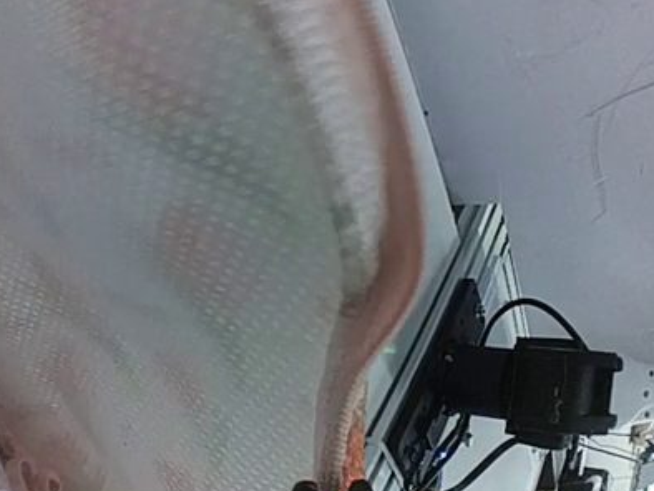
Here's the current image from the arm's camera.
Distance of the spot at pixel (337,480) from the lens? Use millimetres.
88 millimetres
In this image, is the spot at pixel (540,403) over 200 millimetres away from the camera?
Yes
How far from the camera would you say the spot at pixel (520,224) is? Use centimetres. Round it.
58 centimetres
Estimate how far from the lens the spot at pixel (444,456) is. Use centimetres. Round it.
48 centimetres
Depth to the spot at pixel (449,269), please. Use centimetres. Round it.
54 centimetres
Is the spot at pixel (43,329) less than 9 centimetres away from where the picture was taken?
No
